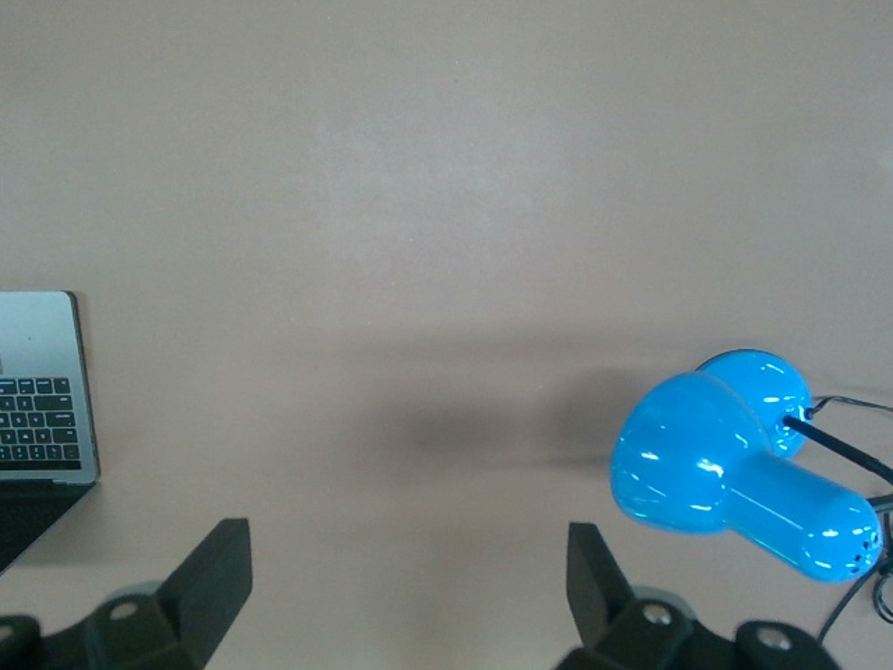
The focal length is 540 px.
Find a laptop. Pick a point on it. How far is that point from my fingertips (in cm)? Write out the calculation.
Where the fingertips would meet: at (414, 533), depth ≈ 16.4 cm
Laptop: at (48, 443), depth ≈ 58.1 cm
Forward = object depth − fingertip depth = 58.1 − 16.4 = 41.7 cm
Right of the fingertips ≈ -42.6 cm
Down from the fingertips ≈ 5.5 cm
Total distance = √(forward² + right² + down²) = √(41.7² + (-42.6)² + 5.5²) = 59.9 cm
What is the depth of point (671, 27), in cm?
51.0
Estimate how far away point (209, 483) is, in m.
0.594
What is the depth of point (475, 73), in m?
0.520
